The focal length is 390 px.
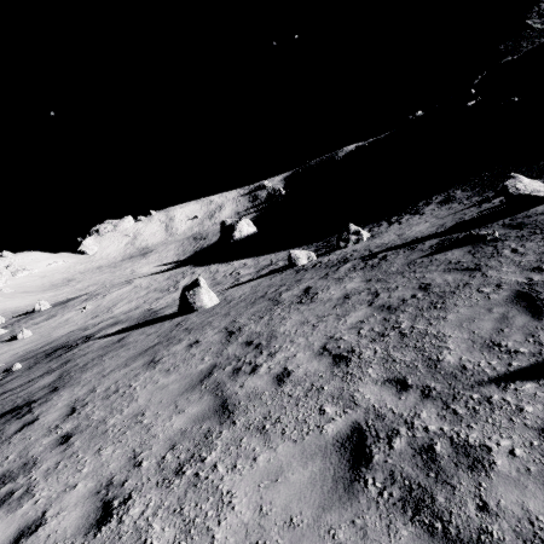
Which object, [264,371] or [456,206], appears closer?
[264,371]

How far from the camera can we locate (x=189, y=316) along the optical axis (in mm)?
14944

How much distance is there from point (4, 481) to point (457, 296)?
849 cm

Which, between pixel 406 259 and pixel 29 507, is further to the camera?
pixel 406 259

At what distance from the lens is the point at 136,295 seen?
33.1 meters

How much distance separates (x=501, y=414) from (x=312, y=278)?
9458 millimetres

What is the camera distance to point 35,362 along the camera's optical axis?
1598 centimetres

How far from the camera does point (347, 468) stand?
14.6ft

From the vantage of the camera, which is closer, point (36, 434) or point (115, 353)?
point (36, 434)

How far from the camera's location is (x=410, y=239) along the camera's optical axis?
1500cm

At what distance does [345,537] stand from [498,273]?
6368 mm

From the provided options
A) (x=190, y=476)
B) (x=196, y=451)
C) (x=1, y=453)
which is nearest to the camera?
(x=190, y=476)

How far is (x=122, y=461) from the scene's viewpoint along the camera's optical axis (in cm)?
576

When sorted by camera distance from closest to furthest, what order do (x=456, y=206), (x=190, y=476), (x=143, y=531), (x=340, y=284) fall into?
(x=143, y=531) < (x=190, y=476) < (x=340, y=284) < (x=456, y=206)

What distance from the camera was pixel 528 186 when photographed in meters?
13.3

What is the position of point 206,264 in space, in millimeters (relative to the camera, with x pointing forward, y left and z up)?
(39643, 7008, 853)

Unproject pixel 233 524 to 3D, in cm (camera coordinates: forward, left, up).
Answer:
(413, 42, -254)

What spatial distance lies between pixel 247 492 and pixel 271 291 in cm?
986

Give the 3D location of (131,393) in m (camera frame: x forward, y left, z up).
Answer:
(8.23, 3.06, -2.59)

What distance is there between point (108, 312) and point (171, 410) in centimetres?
2463

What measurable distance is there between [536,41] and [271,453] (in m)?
56.6

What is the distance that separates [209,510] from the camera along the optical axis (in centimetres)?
438

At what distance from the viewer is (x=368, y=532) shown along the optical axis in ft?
12.1
